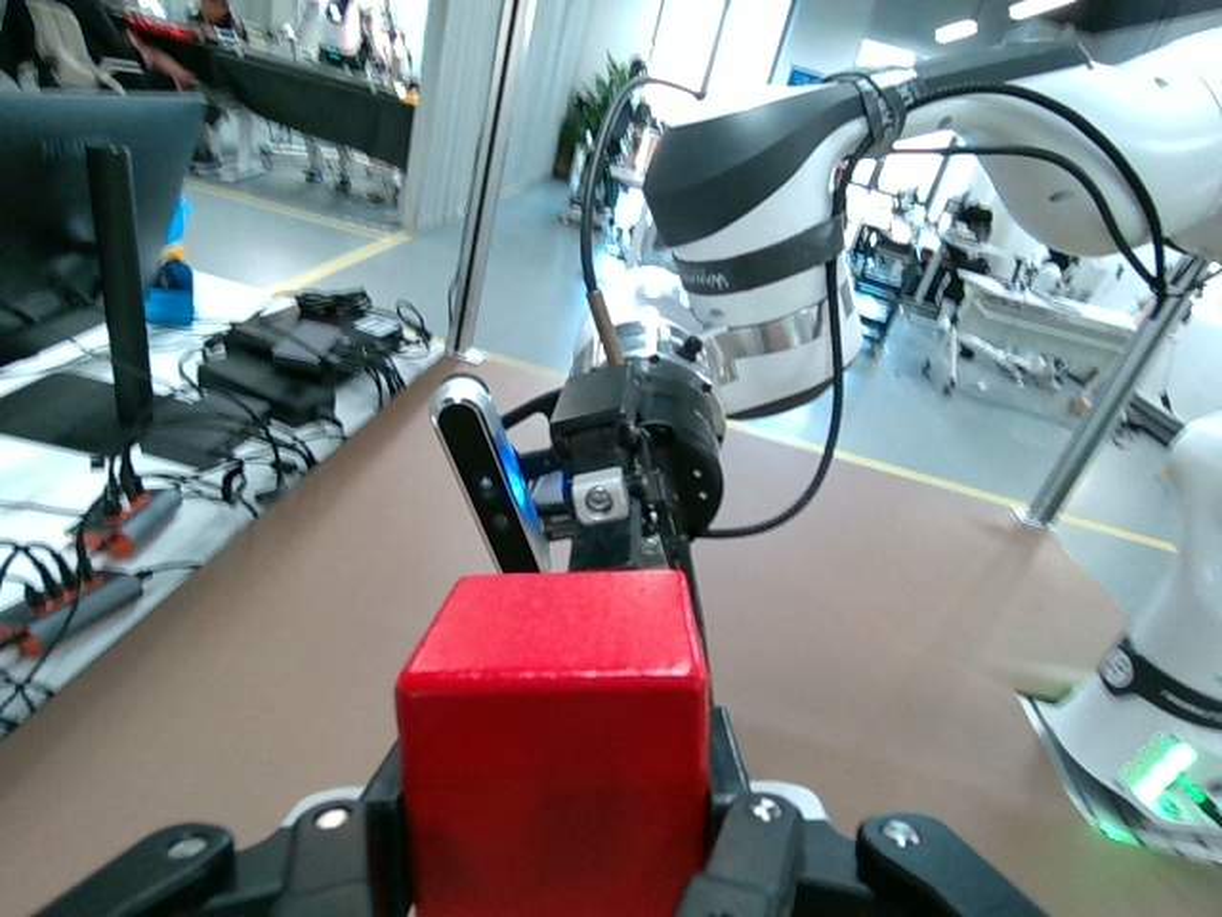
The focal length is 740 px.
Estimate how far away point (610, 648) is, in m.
0.13
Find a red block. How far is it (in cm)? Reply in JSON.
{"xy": [554, 688], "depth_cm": 11.9}
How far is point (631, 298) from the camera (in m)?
0.47
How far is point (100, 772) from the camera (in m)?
0.54
